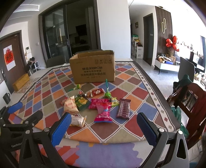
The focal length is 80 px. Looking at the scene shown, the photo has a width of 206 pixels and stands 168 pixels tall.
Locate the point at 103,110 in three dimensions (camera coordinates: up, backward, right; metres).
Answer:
(-0.068, -0.246, -0.002)

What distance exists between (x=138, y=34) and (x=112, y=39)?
2896 mm

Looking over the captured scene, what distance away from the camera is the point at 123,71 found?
531 millimetres

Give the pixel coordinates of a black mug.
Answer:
[6,98]

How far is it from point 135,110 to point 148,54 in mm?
3534

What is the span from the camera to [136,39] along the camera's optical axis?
10.507 feet

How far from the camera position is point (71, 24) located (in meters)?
2.50

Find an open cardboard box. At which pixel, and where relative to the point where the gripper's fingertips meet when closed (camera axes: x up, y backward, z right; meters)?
[93, 67], offset (0.143, -0.250, -0.057)

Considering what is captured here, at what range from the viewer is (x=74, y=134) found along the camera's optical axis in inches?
7.86

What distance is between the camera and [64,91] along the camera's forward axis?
1.305ft

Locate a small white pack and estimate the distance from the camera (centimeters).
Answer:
(77,120), 21.8 centimeters

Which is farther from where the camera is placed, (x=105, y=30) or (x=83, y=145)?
(x=105, y=30)

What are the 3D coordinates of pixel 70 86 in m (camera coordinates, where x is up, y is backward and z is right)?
(0.015, -0.433, -0.195)

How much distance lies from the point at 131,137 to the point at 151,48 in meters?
3.44

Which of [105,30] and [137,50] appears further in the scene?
[137,50]

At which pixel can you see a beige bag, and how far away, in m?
(70, 105), 0.269 m

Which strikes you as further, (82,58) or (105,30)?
(105,30)

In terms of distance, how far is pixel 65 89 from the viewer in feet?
1.37

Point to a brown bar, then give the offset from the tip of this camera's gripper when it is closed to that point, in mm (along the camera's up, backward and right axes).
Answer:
(123,108), offset (-32, -139, 68)

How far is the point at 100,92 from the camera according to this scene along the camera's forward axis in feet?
1.16

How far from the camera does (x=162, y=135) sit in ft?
0.17

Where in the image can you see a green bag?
(82, 102)

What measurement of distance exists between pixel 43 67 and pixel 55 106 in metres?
2.15
